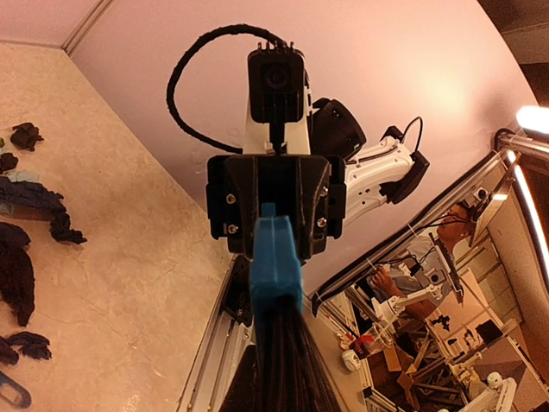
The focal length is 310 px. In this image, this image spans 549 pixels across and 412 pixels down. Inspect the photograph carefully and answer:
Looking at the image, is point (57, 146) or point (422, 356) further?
point (422, 356)

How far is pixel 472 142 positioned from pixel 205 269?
735 mm

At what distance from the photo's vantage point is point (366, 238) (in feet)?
2.660

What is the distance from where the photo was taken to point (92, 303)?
0.309m

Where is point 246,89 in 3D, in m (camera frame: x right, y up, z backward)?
(-0.066, 0.276, -0.686)

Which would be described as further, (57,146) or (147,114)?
(147,114)

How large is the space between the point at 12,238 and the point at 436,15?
3.034ft

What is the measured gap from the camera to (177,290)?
45.5cm

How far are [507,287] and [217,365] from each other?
5.768 meters

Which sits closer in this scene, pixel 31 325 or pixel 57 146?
pixel 31 325

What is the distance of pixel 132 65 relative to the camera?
0.678 meters

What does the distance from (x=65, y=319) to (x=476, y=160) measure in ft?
3.054

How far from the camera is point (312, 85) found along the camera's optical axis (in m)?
0.676

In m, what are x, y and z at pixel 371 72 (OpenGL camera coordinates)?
(0.232, 0.319, -0.656)

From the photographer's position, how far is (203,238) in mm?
627

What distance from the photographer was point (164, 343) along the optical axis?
36.1cm

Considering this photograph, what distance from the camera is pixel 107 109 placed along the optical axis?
2.061 ft

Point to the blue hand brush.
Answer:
(275, 275)
